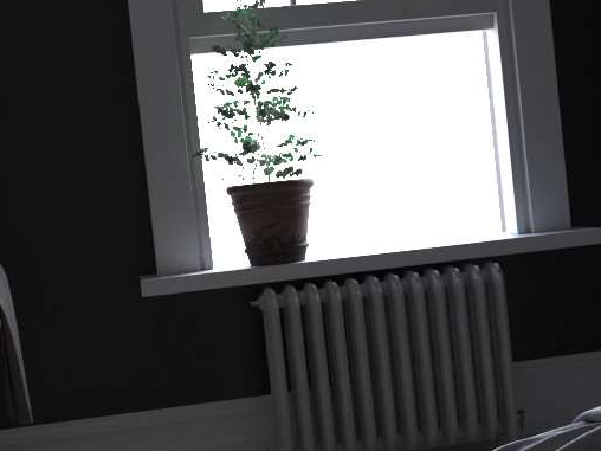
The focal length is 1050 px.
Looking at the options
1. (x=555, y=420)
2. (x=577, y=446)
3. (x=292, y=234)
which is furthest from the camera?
(x=555, y=420)

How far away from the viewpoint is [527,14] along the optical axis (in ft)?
15.2

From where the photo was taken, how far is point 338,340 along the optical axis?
428 centimetres

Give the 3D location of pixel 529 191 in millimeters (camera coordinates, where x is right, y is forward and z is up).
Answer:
(1012, 4662, 152)

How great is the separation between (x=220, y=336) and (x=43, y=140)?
114cm

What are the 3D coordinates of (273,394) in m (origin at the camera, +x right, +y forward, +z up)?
(-0.11, 4.43, -0.71)

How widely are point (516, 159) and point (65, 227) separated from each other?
6.56ft

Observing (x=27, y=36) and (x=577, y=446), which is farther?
(x=27, y=36)

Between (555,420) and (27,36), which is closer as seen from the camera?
(27,36)

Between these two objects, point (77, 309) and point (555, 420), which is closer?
point (77, 309)

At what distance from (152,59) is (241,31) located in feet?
1.33

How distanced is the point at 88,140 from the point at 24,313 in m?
0.79

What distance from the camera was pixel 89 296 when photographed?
449 centimetres

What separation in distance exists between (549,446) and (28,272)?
2.88m

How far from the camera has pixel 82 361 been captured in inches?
177

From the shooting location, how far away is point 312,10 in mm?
4514

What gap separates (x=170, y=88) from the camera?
4.39 meters

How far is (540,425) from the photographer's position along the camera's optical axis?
4.79m

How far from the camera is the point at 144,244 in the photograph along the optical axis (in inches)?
178

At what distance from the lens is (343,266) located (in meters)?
4.37

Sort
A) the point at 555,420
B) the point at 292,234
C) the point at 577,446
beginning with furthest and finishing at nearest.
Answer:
the point at 555,420 → the point at 292,234 → the point at 577,446

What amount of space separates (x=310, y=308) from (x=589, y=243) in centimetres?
126

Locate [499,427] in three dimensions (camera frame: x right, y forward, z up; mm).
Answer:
(848, 4488, -861)
